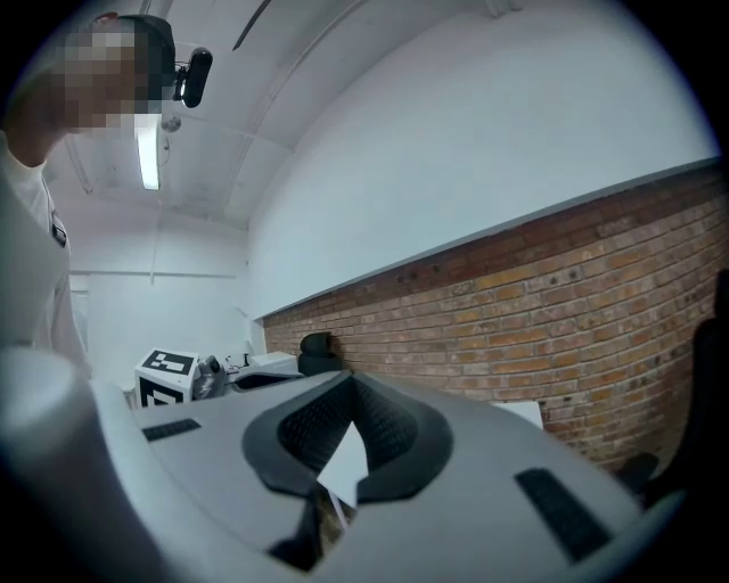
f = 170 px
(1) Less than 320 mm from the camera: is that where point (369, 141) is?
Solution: no
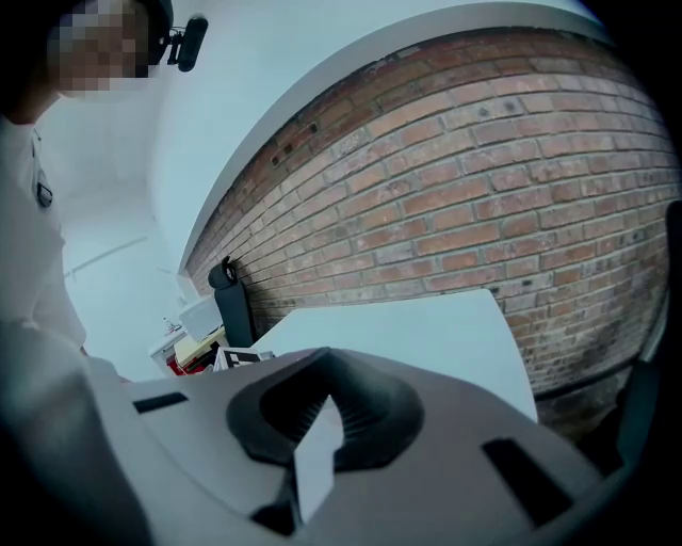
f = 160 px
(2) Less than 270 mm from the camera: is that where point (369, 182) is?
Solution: no
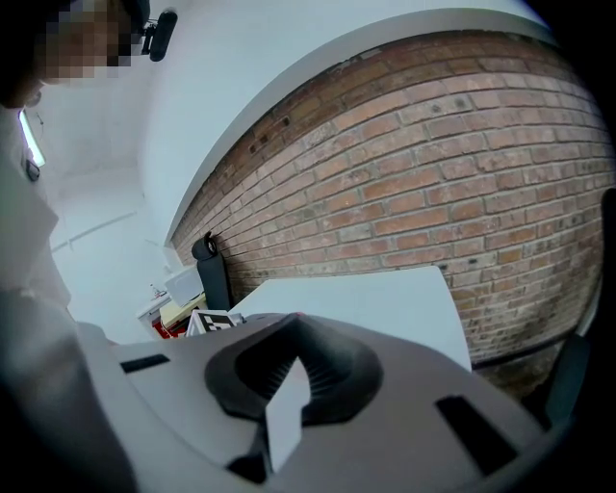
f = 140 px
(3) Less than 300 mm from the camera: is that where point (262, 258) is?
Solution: no
